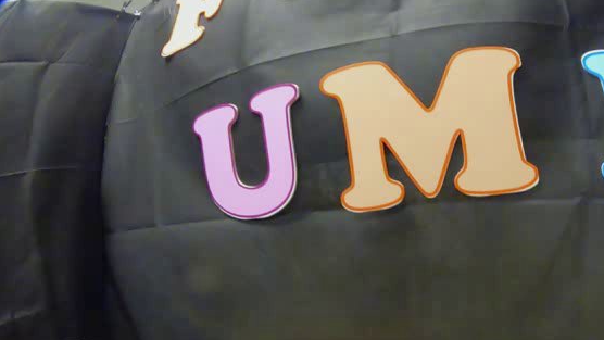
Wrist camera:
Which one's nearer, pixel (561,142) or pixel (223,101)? pixel (561,142)
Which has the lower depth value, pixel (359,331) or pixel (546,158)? pixel (546,158)
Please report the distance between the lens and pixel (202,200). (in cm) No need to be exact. 83 cm
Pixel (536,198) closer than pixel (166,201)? yes
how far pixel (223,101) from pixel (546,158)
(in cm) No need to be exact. 67 cm
